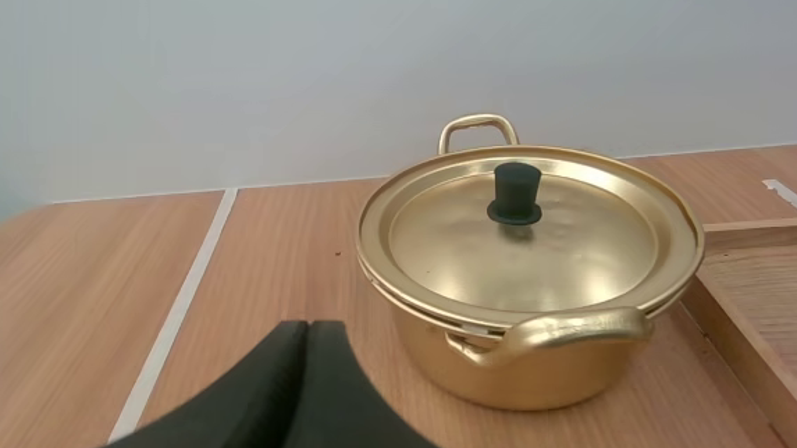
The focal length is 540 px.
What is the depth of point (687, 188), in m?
0.430
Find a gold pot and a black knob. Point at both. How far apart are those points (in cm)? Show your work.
Gold pot: pixel (527, 262), depth ≈ 24.9 cm
Black knob: pixel (515, 206), depth ≈ 26.9 cm
Offset across the image ≈ 2.6 cm
Depth offset = 26.9 - 24.9 = 2.0 cm
Distance = √(offset across the image² + depth offset²) = √(2.6² + 2.0²) = 3.3 cm
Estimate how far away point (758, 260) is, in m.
0.332
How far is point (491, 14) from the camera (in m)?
0.425
